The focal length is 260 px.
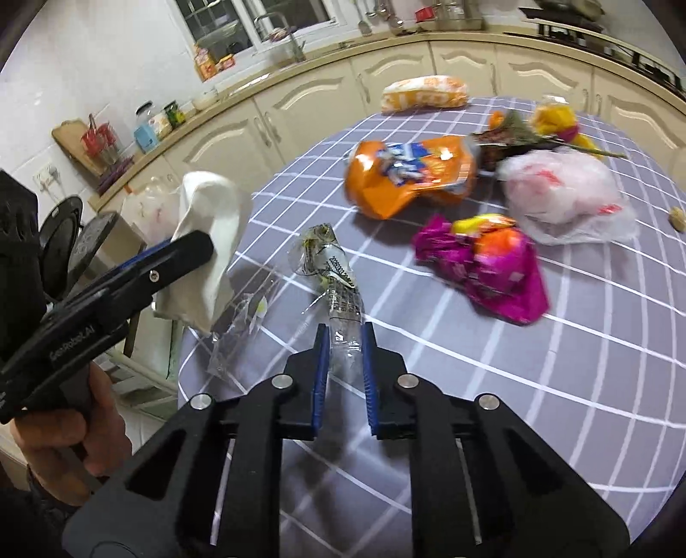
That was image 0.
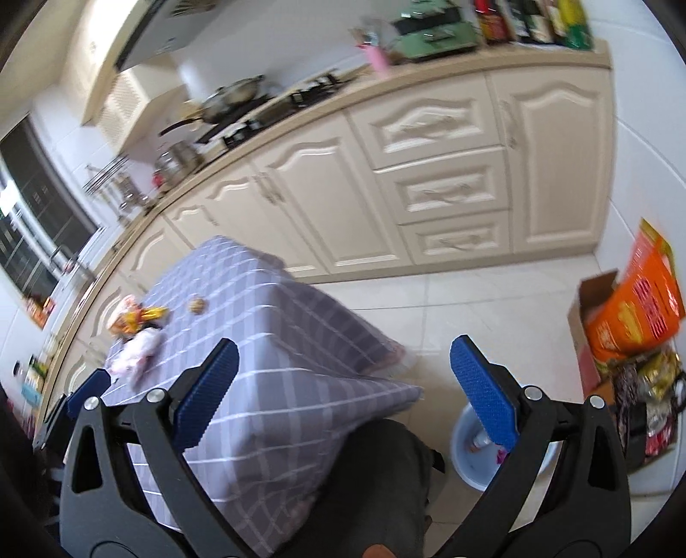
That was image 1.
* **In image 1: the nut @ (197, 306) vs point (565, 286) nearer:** The nut @ (197, 306).
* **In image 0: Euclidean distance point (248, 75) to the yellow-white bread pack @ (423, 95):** 140.3 centimeters.
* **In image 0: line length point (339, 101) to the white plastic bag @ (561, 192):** 109.3 centimeters.
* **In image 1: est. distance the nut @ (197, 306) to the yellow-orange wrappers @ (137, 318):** 14.7 centimeters.
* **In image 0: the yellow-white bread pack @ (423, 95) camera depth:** 29.4 centimeters.
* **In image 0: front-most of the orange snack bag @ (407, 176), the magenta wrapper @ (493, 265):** The magenta wrapper.
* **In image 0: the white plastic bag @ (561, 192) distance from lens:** 10.5 centimeters.
